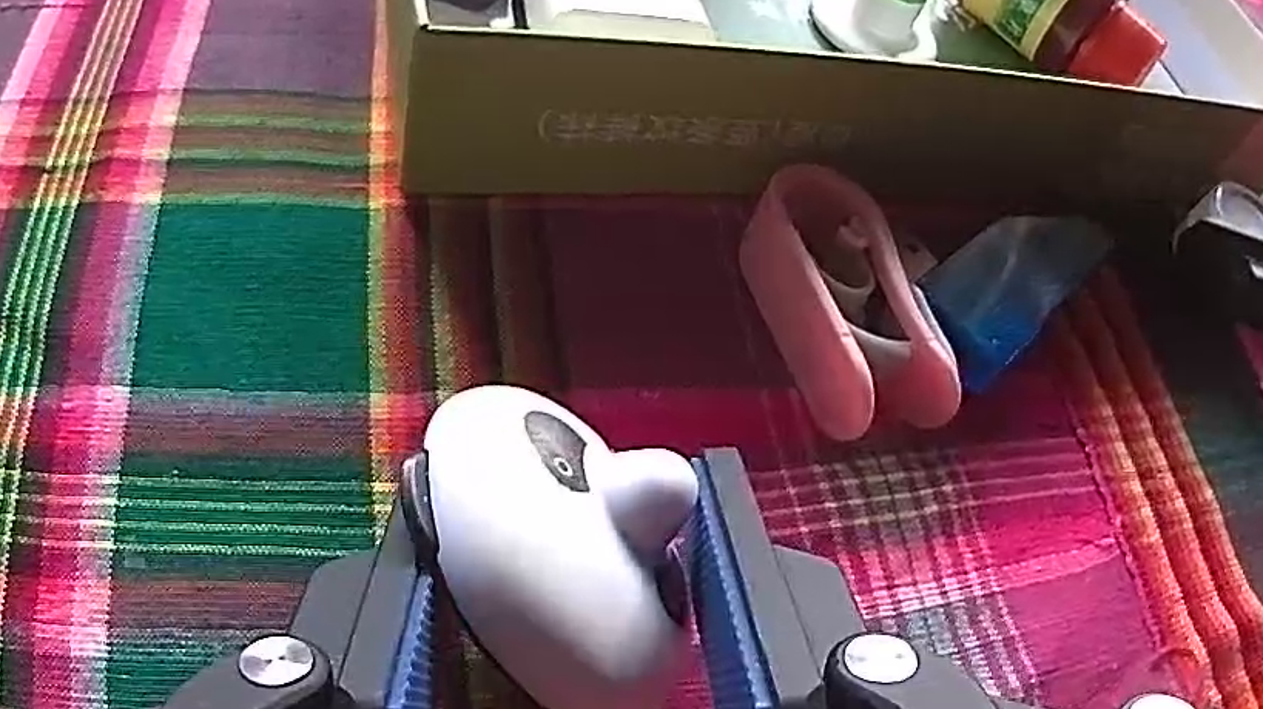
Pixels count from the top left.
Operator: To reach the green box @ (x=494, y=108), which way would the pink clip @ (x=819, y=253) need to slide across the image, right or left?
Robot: left
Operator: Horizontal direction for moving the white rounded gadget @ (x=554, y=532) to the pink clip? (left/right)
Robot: right
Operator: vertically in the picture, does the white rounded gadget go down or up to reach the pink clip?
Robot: up
